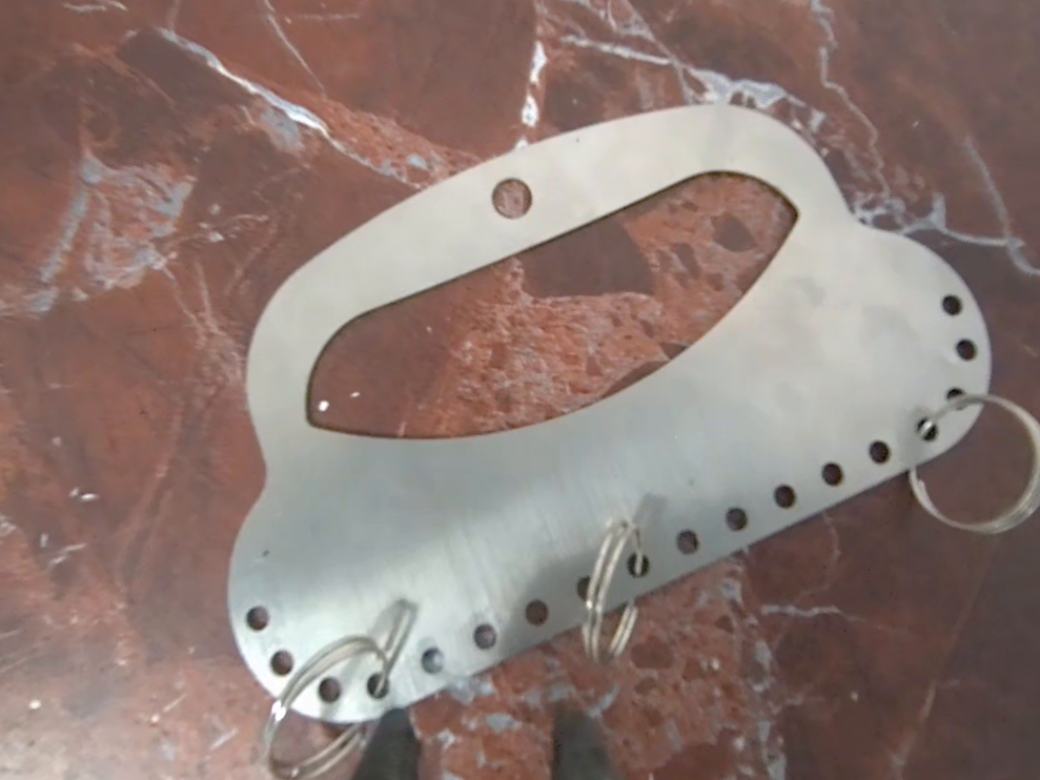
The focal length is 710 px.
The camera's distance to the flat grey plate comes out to thirteen centimetres.
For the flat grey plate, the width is eight centimetres.
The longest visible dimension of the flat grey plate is fourteen centimetres.
